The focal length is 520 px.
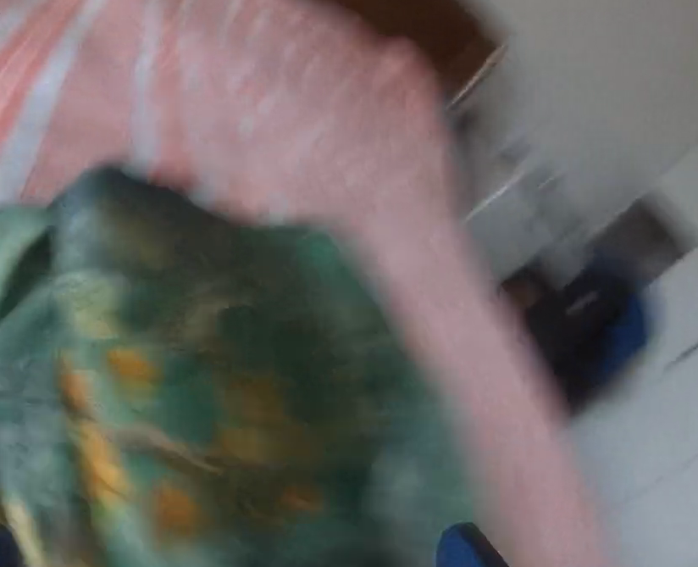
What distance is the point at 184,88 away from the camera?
26.50 inches

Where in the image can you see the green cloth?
[194,463]

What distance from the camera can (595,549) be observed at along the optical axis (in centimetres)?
71.6

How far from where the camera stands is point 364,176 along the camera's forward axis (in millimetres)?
1028

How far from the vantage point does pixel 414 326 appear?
691 millimetres

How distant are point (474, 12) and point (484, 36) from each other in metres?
0.104

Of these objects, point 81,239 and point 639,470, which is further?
point 639,470

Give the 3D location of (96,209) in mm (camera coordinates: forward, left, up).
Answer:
(177, 92, 30)

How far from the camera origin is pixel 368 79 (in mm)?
1616

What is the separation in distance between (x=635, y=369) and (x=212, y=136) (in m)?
2.260

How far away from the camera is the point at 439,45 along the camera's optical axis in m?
1.784

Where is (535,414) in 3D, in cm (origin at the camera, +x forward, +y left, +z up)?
(83.8, -32.9, -20.7)

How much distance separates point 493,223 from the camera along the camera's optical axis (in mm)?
1973

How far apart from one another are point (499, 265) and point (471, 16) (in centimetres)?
99.8

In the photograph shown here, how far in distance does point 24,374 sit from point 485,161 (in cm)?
198.6

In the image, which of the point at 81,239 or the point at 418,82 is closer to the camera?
the point at 81,239

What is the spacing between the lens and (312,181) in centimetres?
76.3

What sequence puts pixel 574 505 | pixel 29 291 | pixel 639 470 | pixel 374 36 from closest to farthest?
pixel 29 291 < pixel 574 505 < pixel 374 36 < pixel 639 470
